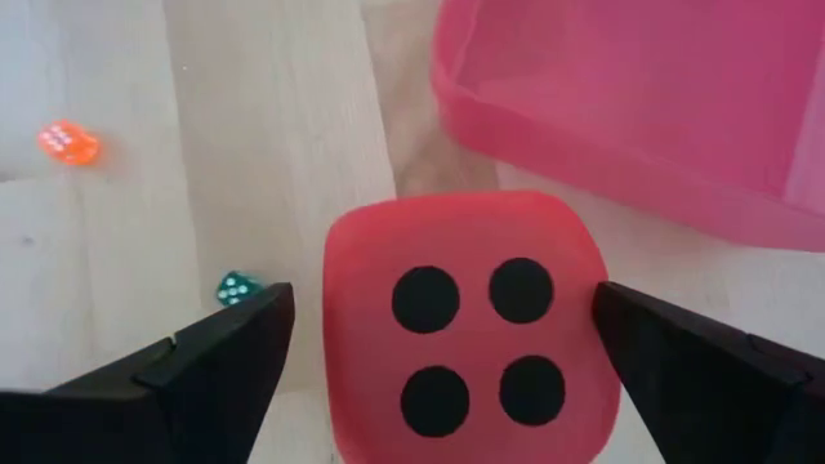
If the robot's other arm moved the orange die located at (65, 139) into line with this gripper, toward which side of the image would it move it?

right

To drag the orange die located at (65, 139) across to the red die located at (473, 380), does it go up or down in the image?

down

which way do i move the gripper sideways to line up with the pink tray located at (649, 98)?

right

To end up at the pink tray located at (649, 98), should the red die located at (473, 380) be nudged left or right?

right

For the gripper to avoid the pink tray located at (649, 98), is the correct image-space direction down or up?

down

